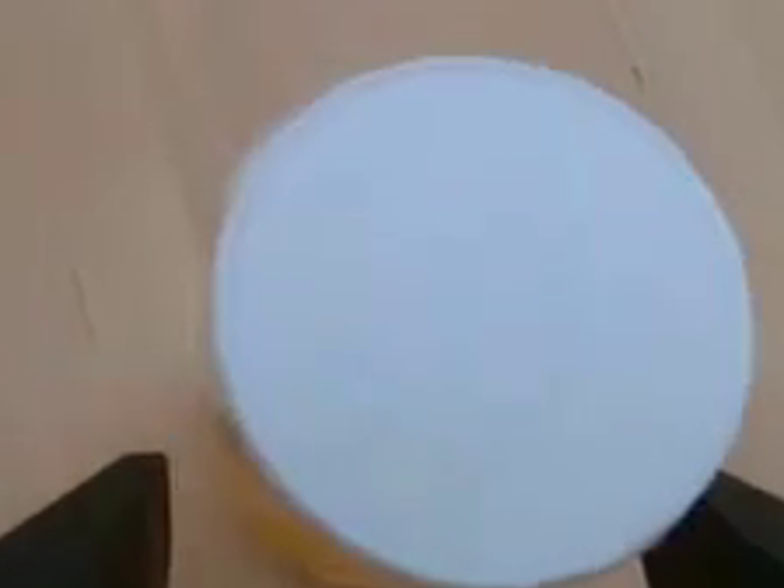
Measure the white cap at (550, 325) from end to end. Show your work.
Physical size ≈ 4.3 cm
Opposite edges: (215, 325), (750, 325)
Apparent size = 750 - 215 = 535 px
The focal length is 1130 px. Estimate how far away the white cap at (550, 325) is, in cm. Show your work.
Distance from the camera = focal length × physical size / apparent size = 1130 × 4.3 / 535 = 9.1 cm
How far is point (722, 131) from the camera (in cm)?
17.6
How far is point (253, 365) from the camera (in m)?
0.086
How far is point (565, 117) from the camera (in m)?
0.092
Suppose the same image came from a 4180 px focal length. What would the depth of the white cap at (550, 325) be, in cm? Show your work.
Distance from the camera = focal length × physical size / apparent size = 4180 × 4.3 / 535 = 33.6 cm
